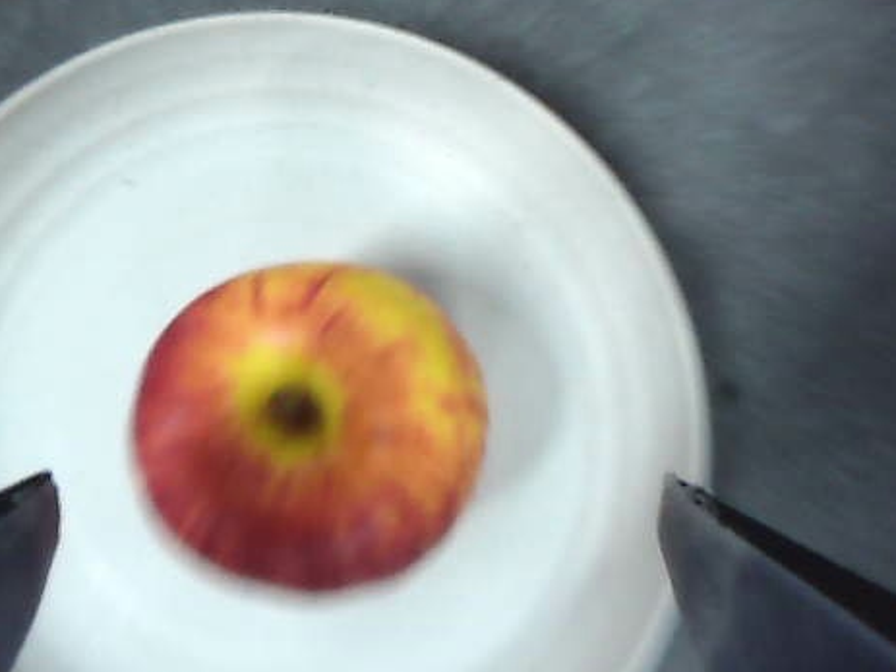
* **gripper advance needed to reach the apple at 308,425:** 2 centimeters
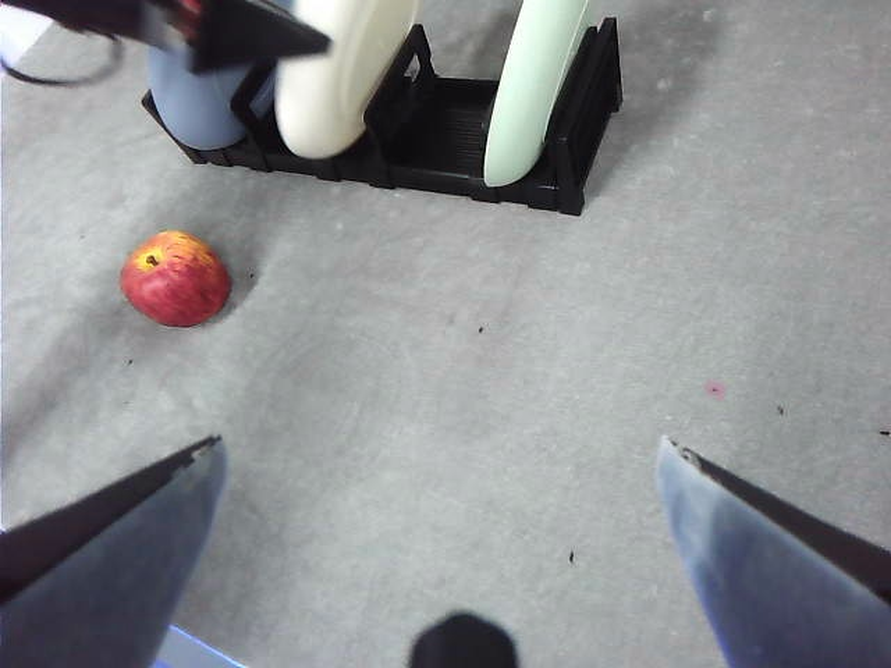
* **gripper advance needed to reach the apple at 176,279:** 34 centimeters
